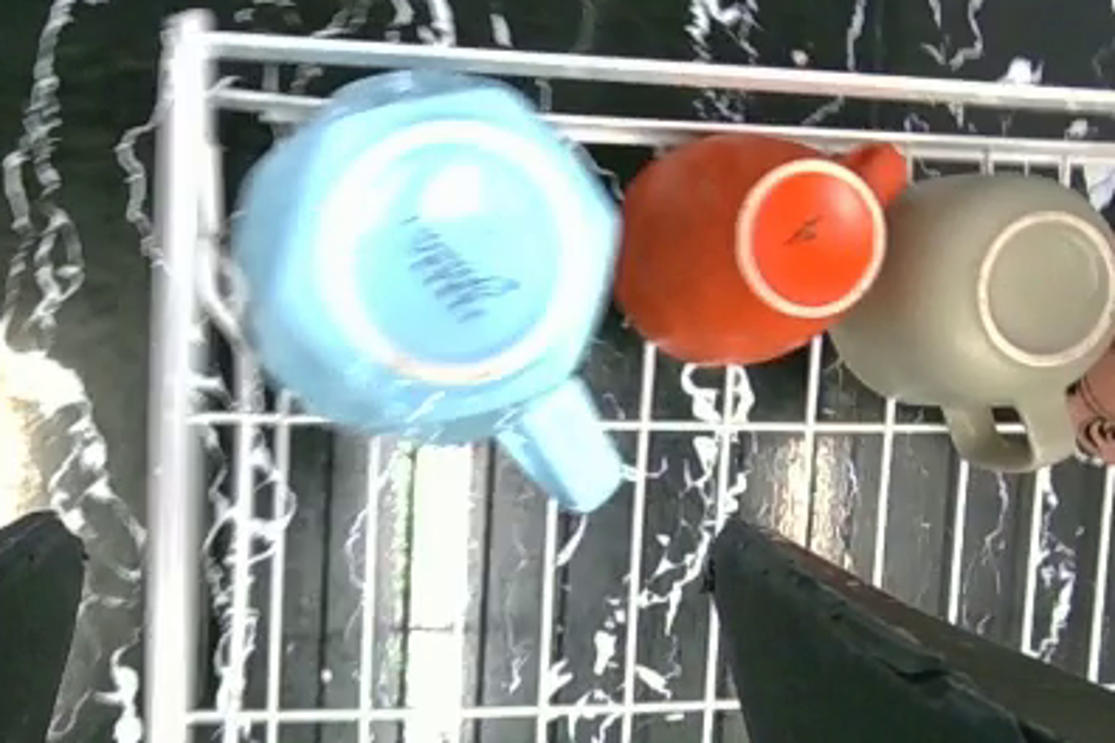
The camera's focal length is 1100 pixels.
What width must the gripper clear to close on the light blue mug at [426, 235]?

Approximately 3 in.

Measure how far the light blue mug at [426, 235] and the orange-red mug at [753, 235] are from each other.

Approximately 4 in.

